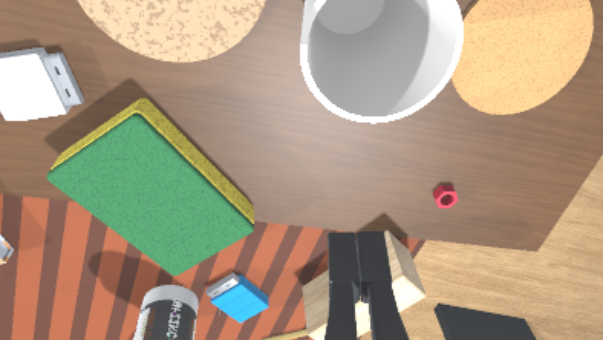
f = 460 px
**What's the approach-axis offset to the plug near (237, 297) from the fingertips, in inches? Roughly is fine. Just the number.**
5

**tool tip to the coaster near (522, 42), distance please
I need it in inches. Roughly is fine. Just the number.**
8

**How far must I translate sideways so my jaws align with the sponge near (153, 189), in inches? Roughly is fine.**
5 left

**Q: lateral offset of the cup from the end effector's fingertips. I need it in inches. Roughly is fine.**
1 right

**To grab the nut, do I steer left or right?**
right

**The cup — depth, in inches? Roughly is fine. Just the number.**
10

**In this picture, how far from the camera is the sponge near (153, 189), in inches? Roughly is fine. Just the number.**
11

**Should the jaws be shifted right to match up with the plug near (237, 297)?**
No

